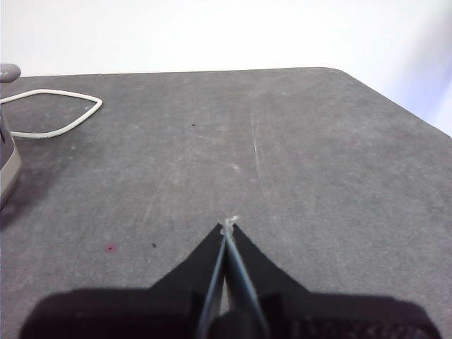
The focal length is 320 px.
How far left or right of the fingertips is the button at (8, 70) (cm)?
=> Left by 19.2 cm
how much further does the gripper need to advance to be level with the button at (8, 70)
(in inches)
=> ~6.7 in
